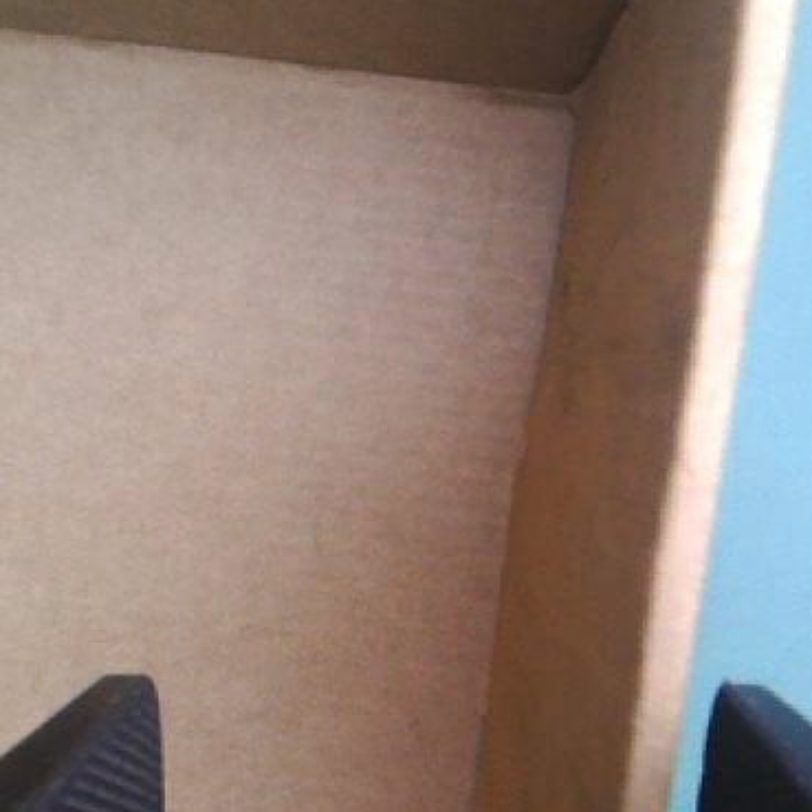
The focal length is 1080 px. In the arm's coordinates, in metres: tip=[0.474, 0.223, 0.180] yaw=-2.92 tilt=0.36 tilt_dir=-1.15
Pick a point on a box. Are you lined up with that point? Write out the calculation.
Box: pixel (293, 390)
Going straight down, the gripper lands at: (452, 666)
Error right in the picture ~ -0.027 m
Error up in the picture ~ 0.045 m
Picture right, in the arm's axes = (cos(yaw), sin(yaw)) = (cos(-2.92), sin(-2.92)) = (-0.976, -0.220)
Picture up, in the arm's axes = (-sin(yaw), cos(yaw)) = (0.220, -0.976)
Move = error right * picture right + error up * picture up = -0.027 * (-0.976, -0.220) + 0.045 * (0.220, -0.976) = (0.036, -0.038) m
New position = tip + move = (0.474, 0.223) + (0.036, -0.038) = (0.510, 0.185) m
Length of the move = sqrt(0.036**2 + (-0.038)**2) = 0.052 m
Lined up (within 0.02 m)? 0.052 >= 0.02, so no
